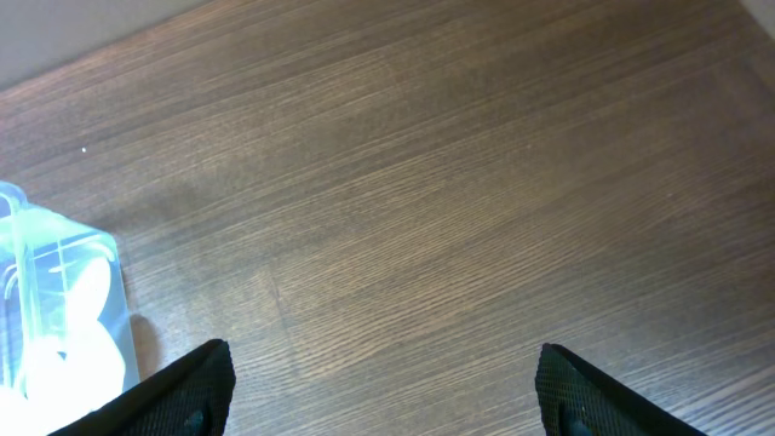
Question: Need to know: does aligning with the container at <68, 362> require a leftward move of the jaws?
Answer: yes

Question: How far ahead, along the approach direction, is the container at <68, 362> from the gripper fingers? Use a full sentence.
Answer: To be level with the container at <68, 362>, the gripper must still advance 15.8 cm.

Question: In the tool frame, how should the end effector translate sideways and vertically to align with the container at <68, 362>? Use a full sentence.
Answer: The alignment correction needed for the container at <68, 362> in the gripper's own frame is 25.0 cm left and 16.1 cm down.

